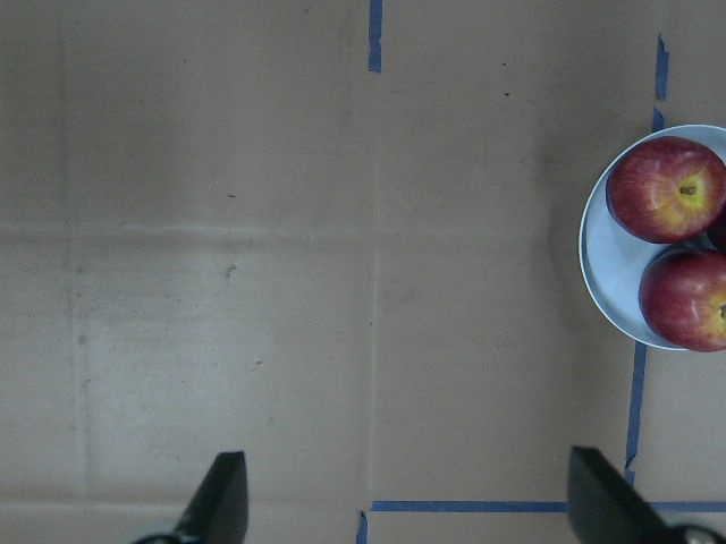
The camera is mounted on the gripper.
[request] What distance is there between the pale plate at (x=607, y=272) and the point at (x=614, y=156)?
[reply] About 3.8 inches apart.
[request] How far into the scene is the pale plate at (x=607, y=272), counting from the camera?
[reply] Around 17.3 inches.
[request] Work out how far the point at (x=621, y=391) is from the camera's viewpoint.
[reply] Depth: 18.0 inches.
